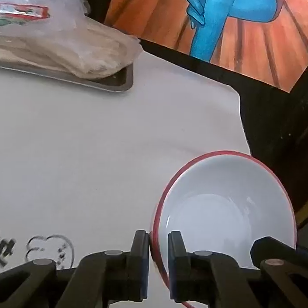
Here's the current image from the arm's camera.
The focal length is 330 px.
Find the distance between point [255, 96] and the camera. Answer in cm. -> Looks like 98.4 centimeters.
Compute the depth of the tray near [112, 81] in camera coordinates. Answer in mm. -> That's 457 millimeters.
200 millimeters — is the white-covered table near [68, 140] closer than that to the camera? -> No.
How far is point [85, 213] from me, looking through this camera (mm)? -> About 298 millimeters from the camera.
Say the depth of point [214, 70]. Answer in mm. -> Looks like 920 millimeters.
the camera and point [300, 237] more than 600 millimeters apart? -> Yes.
